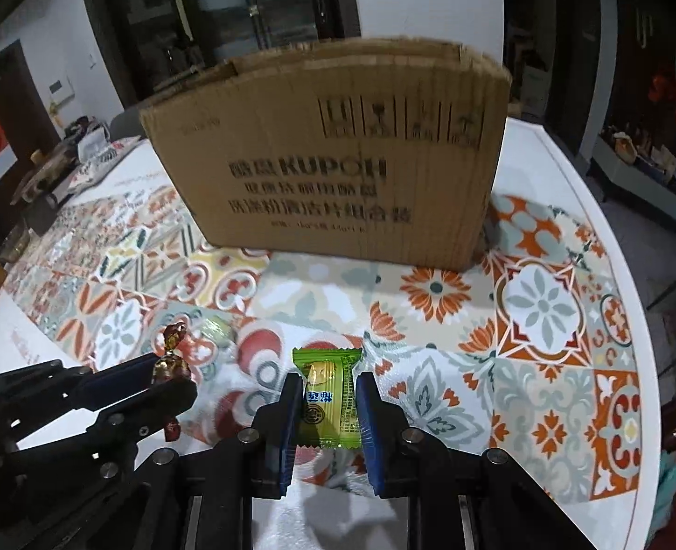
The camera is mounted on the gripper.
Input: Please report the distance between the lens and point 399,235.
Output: 0.193 m.
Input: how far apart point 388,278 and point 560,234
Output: 0.194 m.
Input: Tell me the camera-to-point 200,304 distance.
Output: 0.222 m.
